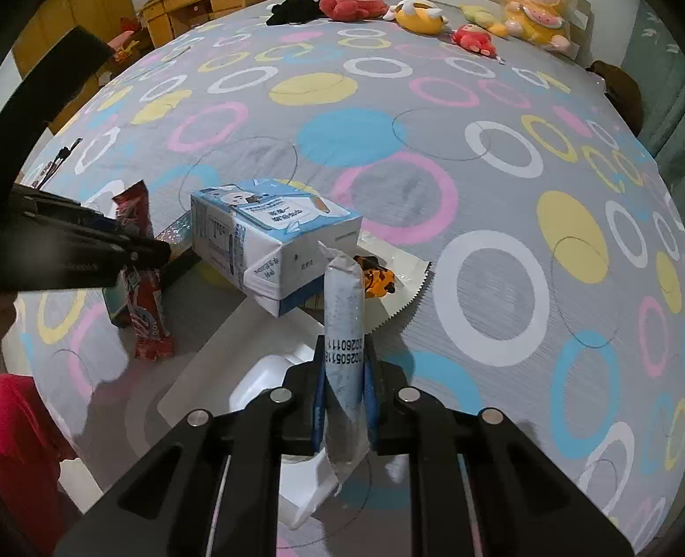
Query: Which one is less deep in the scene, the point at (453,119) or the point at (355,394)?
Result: point at (355,394)
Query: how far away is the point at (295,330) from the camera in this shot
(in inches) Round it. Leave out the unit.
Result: 6
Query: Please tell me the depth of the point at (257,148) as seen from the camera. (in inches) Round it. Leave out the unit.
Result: 9
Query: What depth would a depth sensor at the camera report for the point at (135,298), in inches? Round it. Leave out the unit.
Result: 5
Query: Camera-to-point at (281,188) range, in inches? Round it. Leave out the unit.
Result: 6
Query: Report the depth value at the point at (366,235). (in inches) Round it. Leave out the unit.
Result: 7
